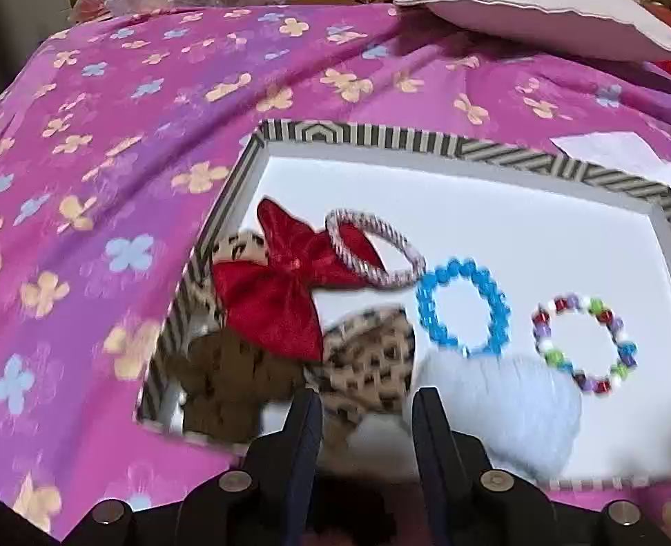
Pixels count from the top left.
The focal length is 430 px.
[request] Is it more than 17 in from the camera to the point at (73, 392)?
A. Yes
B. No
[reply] B
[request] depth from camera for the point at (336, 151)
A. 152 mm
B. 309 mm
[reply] B
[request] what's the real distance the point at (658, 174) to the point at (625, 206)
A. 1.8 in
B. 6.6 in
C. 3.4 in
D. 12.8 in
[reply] C
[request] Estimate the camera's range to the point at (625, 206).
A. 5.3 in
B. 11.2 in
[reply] B
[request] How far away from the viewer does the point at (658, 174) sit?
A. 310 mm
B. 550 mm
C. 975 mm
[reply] A
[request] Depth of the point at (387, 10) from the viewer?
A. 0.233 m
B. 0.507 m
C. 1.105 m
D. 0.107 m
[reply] B
